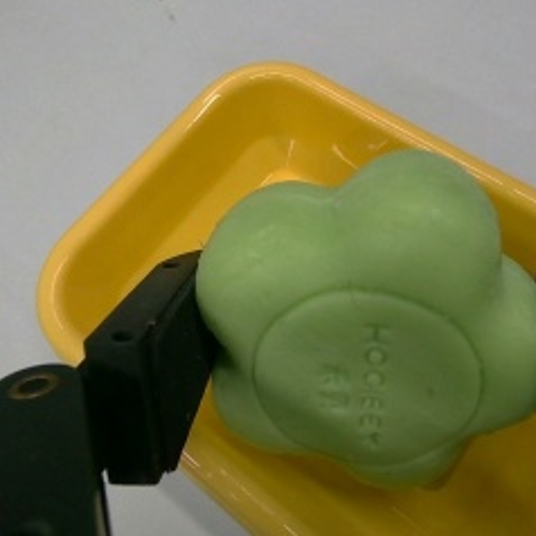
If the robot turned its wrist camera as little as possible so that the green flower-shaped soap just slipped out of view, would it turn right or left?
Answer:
Left
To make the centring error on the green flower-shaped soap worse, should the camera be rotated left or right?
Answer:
Left
